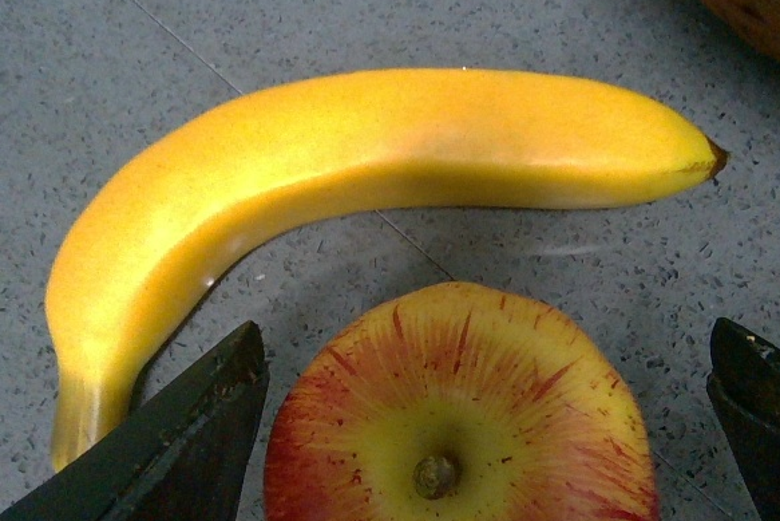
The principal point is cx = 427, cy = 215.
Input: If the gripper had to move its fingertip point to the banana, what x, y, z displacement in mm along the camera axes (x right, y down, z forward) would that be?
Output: -45, -36, 37
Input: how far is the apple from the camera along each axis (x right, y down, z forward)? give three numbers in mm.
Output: 5, 29, 81
